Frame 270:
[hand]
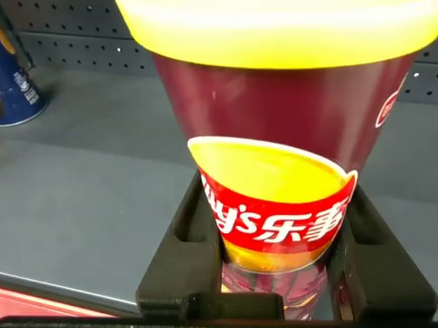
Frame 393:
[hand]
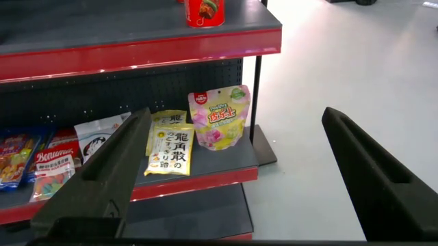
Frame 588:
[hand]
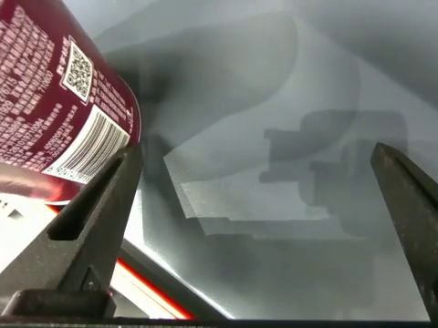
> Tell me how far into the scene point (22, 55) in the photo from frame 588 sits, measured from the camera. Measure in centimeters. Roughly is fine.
~7 cm
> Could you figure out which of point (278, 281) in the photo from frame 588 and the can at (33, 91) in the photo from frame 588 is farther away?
point (278, 281) in the photo from frame 588
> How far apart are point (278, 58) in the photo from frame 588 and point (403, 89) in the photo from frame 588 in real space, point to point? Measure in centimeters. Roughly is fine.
~6 cm
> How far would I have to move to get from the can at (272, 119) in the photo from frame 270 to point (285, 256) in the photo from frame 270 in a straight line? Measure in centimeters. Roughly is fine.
~4 cm
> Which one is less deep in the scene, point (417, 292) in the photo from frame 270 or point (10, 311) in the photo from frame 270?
point (417, 292) in the photo from frame 270
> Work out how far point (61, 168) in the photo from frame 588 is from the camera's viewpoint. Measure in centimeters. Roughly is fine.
~10 cm
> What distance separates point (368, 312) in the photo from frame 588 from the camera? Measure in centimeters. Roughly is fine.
~12 cm
